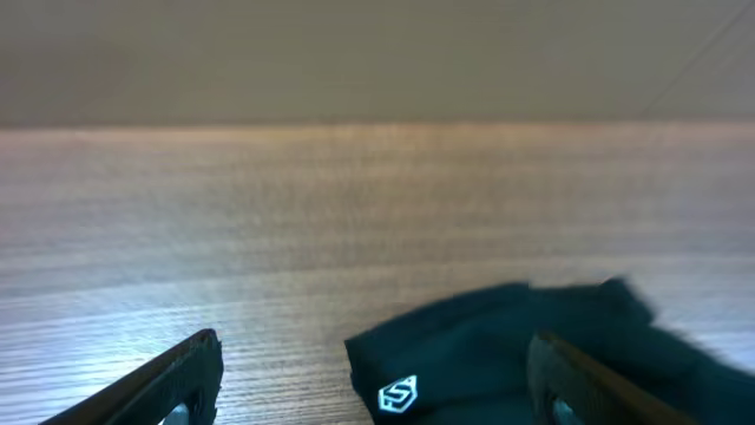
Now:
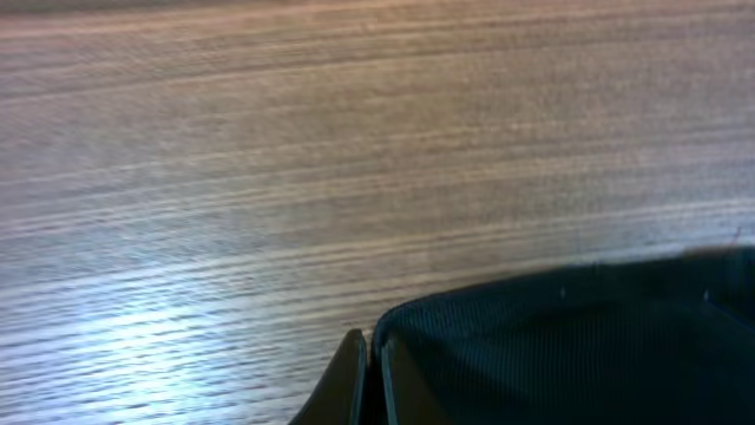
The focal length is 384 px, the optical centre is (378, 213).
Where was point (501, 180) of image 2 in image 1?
[455, 238]
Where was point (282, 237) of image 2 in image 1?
[327, 264]
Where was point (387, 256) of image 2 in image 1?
[387, 278]
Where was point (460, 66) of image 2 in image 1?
[436, 170]
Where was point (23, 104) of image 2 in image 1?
[181, 178]
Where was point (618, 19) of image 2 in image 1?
[533, 146]
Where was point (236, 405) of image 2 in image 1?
[298, 354]
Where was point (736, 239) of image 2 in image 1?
[589, 280]
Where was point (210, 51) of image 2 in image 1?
[289, 153]
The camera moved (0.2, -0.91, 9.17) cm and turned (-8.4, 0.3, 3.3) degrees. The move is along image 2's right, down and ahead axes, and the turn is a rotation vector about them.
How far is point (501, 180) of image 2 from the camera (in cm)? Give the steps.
Same point in image 1: (455, 238)
Lens distortion: small
Corrected for the turn = (455, 238) rotated by (8.4, -0.3, -3.3) degrees = (453, 177)
Disparity in x = 453 - 501 = -48 px
Pixels from centre = 453 - 378 = 75 px
Depth = (focal length * move right - pixels from centre * move ahead) / disparity = (384 * 0.2 - 75 * 9.17) / (-48) = (76.8 - 687.75) / (-48) = -610.95 / (-48) = 12.7 cm
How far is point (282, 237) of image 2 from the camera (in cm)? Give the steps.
Same point in image 1: (327, 264)
Lens distortion: small
Corrected for the turn = (327, 264) rotated by (8.4, -0.3, -3.3) degrees = (327, 210)
Disparity in x = 327 - 282 = 45 px
Pixels from centre = 327 - 378 = -51 px
Depth = (focal length * move right - pixels from centre * move ahead) / disparity = (384 * 0.2 - (-51) * 9.17) / 45 = (76.8 - (-467.67)) / 45 = 544.47 / 45 = 12.1 cm
